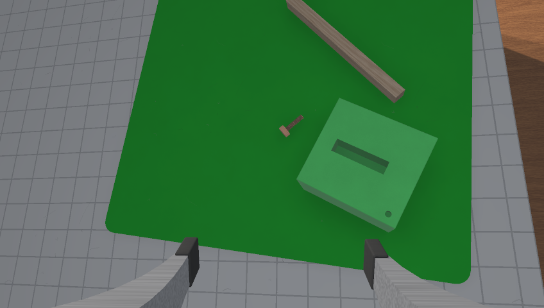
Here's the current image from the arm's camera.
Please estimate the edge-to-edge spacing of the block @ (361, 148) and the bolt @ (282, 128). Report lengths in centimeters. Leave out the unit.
4
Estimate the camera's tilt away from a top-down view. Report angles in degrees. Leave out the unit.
19
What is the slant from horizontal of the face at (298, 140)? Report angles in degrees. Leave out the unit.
0
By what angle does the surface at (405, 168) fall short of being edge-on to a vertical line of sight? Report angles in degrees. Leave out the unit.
90
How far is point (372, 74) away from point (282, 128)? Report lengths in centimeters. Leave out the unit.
13
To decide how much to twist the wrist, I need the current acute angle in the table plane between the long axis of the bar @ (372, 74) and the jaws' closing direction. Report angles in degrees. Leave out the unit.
49
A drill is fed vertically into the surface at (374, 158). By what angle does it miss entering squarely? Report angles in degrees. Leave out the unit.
88
